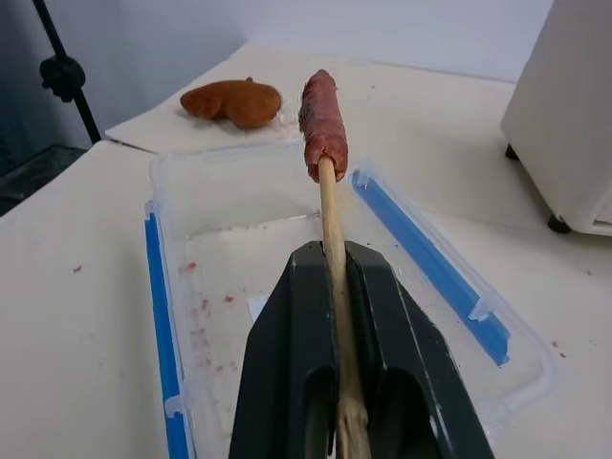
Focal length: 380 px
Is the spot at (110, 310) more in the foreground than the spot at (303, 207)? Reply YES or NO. YES
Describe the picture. A black gripper holds a wooden stick tipped with a reddish, sausage-like piece above a clear container with blue edges on a pale table, with a brown object behind it and a whitish appliance to the right.
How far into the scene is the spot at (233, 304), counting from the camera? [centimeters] 22.7cm
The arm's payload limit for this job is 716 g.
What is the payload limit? 716 g
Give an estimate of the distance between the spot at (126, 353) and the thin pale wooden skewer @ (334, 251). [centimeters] 16.7cm
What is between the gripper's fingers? A stick with a reddish, sausage-like piece on its tip is between the gripper's fingers.
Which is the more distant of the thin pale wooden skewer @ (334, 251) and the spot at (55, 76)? the spot at (55, 76)
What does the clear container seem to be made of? It seems to be made of plastic.
